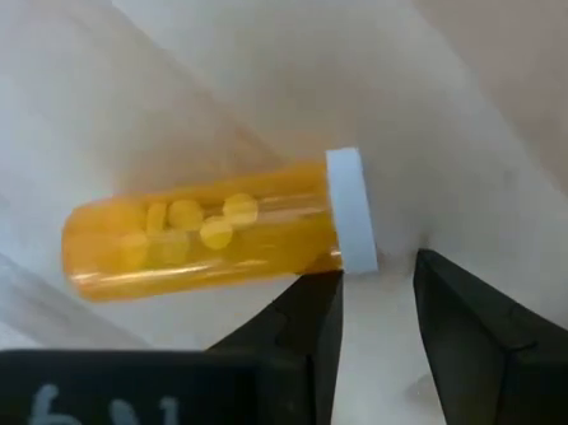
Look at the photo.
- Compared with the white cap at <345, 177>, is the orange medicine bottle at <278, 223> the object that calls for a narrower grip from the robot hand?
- No.
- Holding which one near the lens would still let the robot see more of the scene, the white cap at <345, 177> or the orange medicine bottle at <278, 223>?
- The white cap.
